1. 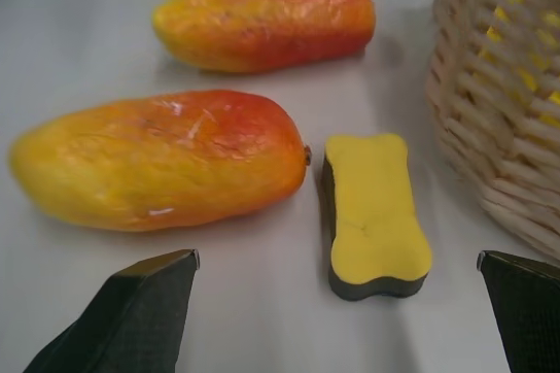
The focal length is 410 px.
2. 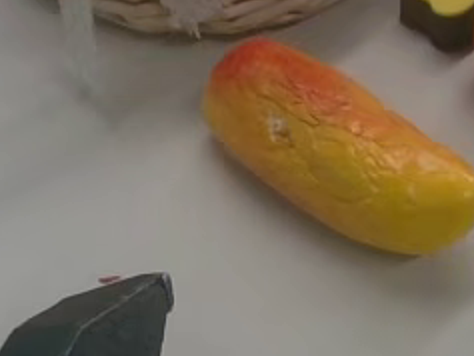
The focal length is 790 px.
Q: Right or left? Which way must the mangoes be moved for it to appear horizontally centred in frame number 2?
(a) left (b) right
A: (a) left
